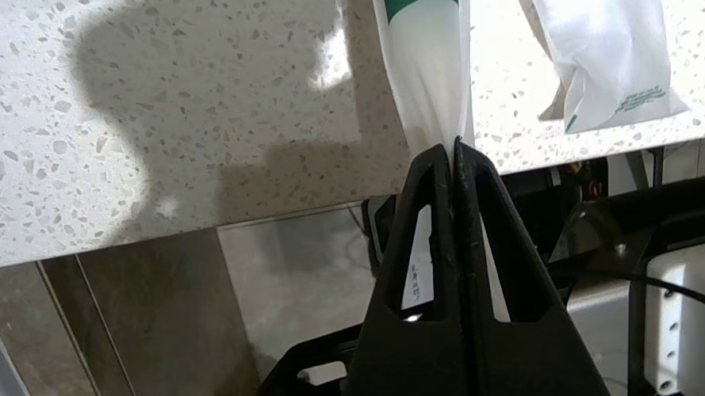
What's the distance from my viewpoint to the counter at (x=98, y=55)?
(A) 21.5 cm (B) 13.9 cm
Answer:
(A)
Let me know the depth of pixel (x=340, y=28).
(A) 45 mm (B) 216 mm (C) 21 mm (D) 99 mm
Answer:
(B)
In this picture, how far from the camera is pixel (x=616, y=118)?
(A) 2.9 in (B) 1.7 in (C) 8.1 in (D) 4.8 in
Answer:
(C)
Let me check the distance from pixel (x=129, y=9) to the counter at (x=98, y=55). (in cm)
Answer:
2.2 cm
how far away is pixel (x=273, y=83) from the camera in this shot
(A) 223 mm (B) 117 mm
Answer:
(A)
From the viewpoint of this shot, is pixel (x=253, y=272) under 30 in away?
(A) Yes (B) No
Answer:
(B)
